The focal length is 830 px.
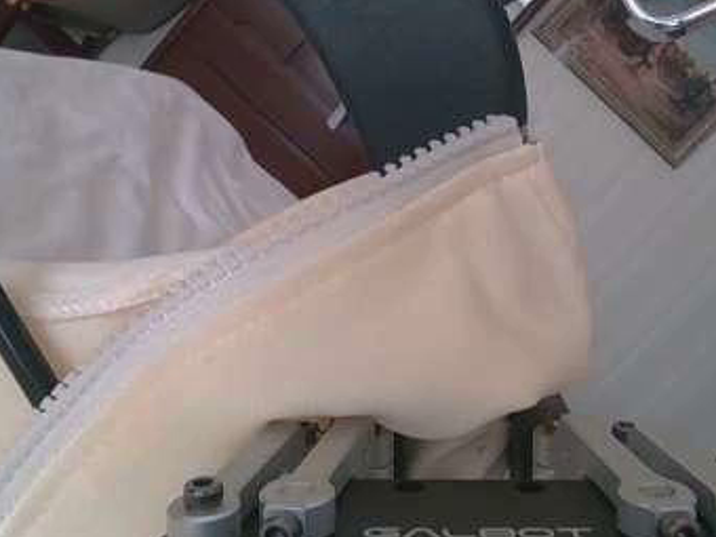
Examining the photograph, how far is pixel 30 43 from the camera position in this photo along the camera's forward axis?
337.3 centimetres

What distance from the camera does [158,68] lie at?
3.039 meters

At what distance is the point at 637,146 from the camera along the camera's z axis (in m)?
3.316

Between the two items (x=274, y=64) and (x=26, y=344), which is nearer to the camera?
(x=26, y=344)

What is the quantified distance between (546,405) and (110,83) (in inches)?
47.05

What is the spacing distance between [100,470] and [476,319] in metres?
0.071

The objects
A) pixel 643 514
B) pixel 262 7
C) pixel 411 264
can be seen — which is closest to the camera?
pixel 643 514

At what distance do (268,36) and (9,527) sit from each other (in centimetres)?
296.8

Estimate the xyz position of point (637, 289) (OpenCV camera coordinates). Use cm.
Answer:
(117.1, 8.6, 340.5)

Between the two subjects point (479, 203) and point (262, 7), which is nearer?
point (479, 203)

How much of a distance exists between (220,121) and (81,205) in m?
0.719

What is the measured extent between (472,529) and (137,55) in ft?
12.038

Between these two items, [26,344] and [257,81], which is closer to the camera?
[26,344]

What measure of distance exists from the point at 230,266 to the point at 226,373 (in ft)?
0.061

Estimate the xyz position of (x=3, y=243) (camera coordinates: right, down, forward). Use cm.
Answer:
(-27.1, -2.1, 64.8)

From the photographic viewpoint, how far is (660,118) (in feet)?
10.740

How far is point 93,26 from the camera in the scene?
3245mm

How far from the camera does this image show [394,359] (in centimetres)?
14.3

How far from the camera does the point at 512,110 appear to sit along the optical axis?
6.23 inches

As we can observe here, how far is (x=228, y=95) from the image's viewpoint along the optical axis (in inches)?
118.80

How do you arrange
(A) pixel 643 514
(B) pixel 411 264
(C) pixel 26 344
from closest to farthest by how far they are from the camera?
(A) pixel 643 514 → (B) pixel 411 264 → (C) pixel 26 344

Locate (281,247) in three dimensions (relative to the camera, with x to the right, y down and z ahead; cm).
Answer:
(-1.3, -0.4, 14.6)

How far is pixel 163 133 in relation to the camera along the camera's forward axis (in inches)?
48.30
